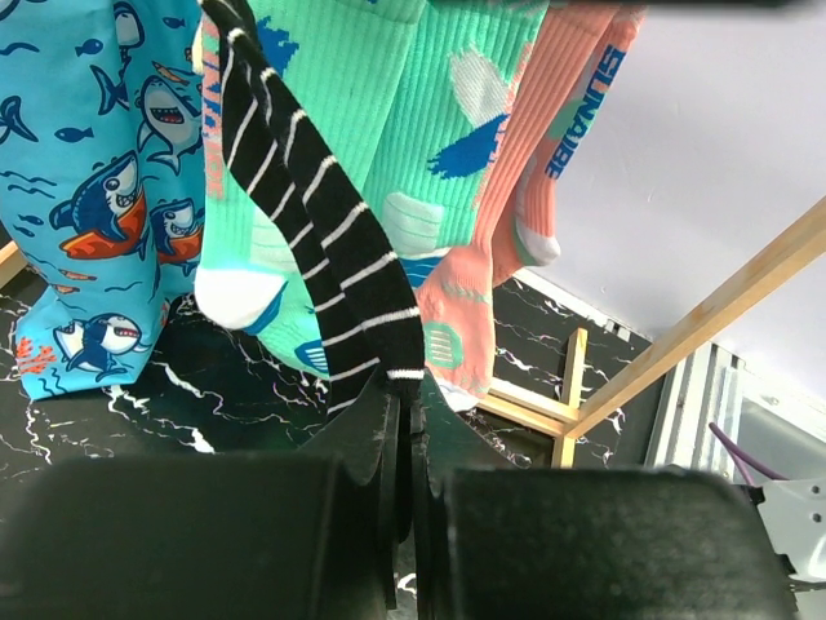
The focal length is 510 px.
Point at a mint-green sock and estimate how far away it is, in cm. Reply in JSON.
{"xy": [469, 52], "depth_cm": 22.9}
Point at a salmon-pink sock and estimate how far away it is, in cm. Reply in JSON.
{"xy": [454, 297], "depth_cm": 41.3}
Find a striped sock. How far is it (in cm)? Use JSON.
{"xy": [293, 180], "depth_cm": 13.3}
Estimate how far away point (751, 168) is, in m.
0.512
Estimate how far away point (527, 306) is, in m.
0.637
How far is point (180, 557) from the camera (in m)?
0.030
